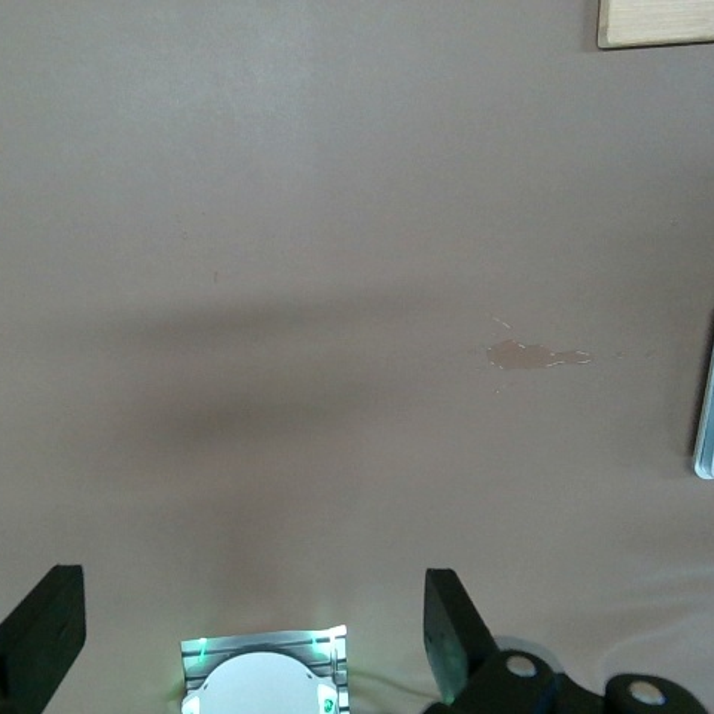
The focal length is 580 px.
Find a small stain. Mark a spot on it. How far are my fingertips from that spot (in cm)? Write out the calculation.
Where the fingertips would meet: pixel (257, 581), depth ≈ 16.4 cm
Small stain: pixel (512, 356), depth ≈ 58.7 cm
Forward = object depth - fingertip depth = 58.7 - 16.4 = 42.3 cm
Right of the fingertips ≈ 23.4 cm
Down from the fingertips ≈ -7.0 cm
Distance = sqrt(forward^2 + right^2 + down^2) = sqrt(42.3^2 + 23.4^2 + (-7.0)^2) = 48.8 cm
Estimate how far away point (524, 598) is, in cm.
68.7
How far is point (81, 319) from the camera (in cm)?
54.7
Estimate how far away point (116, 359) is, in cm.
56.1
